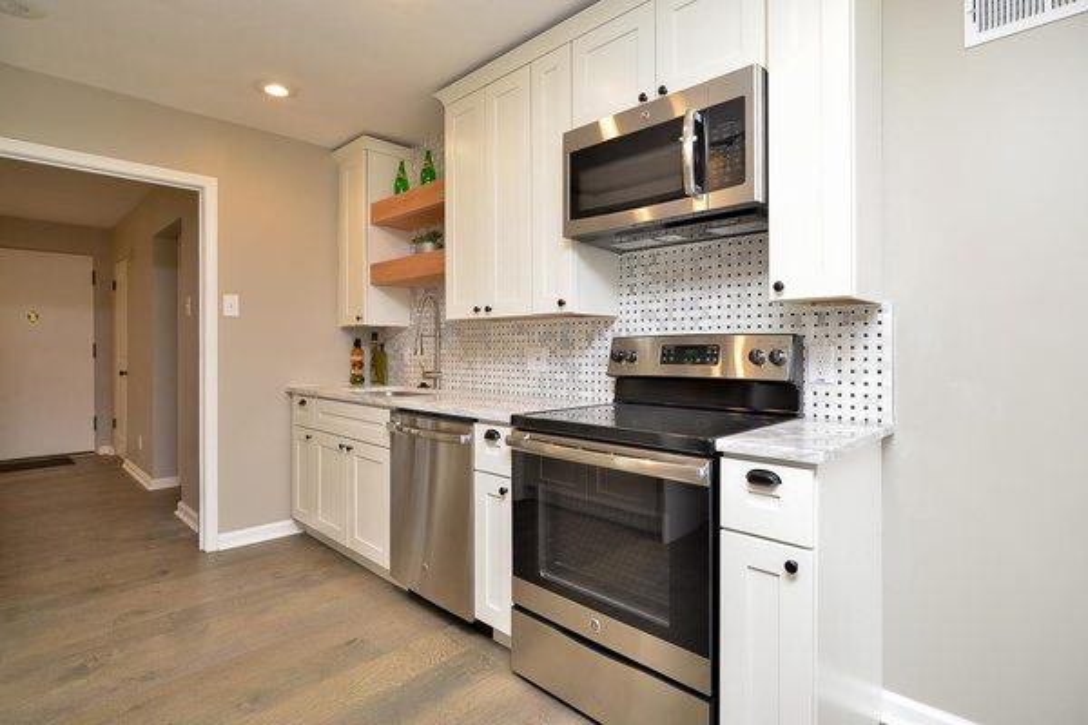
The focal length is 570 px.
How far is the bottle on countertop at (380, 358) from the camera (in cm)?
386.9
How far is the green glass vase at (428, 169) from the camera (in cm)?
325.8
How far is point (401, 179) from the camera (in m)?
3.451
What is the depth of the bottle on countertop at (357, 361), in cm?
379.9
